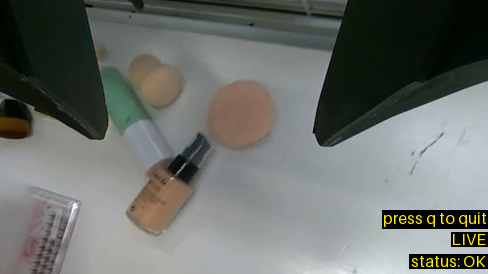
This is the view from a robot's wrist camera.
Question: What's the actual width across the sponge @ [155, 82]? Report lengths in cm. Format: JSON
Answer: {"answer_cm": 5.5}

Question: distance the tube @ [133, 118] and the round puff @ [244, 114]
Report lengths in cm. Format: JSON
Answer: {"answer_cm": 10.0}

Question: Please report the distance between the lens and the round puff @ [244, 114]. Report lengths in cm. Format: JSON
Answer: {"answer_cm": 34.0}

